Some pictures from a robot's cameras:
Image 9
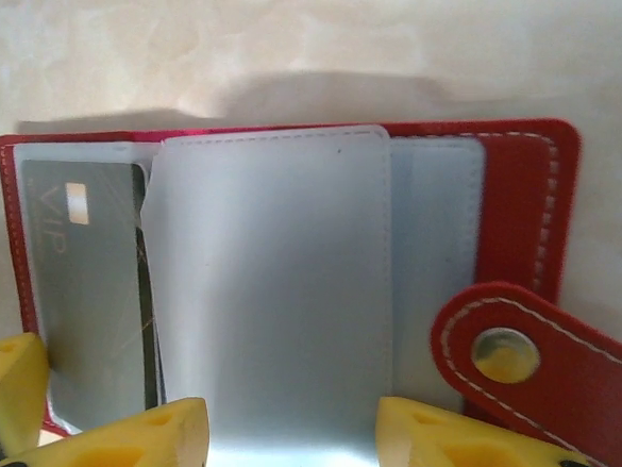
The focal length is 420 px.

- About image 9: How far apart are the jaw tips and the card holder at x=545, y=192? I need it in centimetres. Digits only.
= 6.8
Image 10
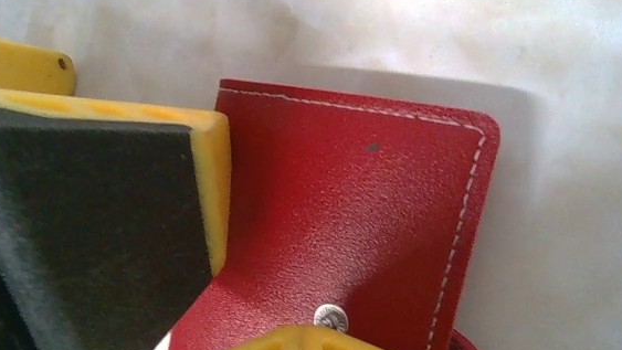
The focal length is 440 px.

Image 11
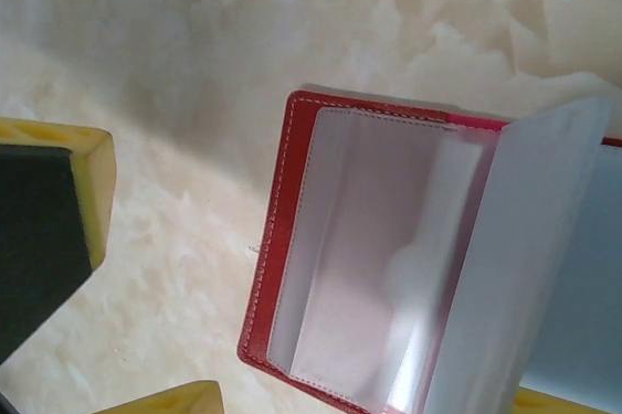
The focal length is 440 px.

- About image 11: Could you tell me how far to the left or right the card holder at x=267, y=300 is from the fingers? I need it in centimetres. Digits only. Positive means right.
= -3.0
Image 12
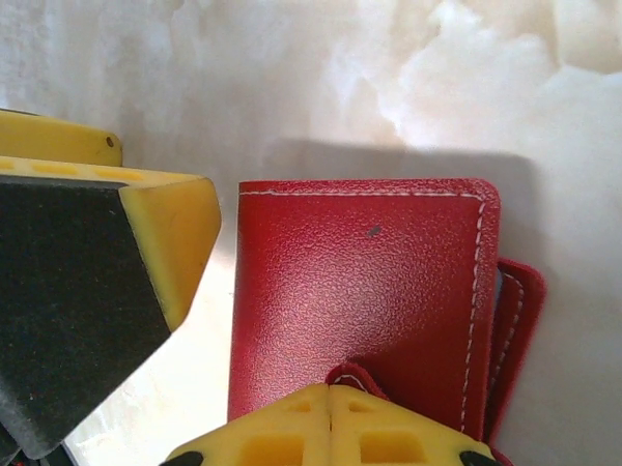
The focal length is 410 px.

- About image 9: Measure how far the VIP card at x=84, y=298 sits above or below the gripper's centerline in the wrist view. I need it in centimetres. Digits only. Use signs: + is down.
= -0.9
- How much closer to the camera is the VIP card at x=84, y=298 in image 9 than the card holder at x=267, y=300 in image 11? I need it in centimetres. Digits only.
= 5.0
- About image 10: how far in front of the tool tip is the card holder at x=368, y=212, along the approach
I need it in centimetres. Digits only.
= 1.2
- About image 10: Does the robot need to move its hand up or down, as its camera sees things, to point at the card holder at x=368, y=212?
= up
